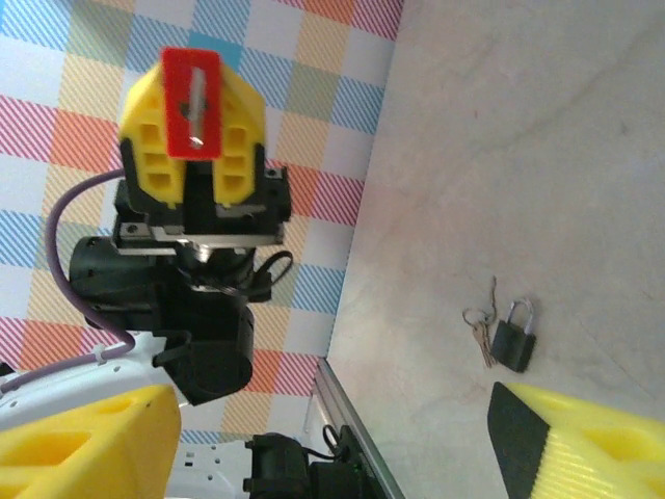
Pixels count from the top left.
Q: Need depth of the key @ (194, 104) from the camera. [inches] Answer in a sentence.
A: Relative to the camera, the key @ (194, 104) sits at a depth of 5.7 inches.
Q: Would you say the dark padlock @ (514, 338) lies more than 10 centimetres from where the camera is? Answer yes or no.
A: yes
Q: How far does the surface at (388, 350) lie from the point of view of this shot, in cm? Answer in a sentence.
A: The estimated depth of the surface at (388, 350) from the camera is 50.8 centimetres.
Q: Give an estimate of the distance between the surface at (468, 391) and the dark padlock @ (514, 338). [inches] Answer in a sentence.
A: The Euclidean distance from the surface at (468, 391) to the dark padlock @ (514, 338) measures 3.1 inches.
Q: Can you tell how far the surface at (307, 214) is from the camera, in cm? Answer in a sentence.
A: The surface at (307, 214) lies at roughly 75.3 centimetres from the camera.
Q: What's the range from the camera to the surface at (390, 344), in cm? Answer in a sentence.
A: The distance from the camera to the surface at (390, 344) is 50.4 centimetres.
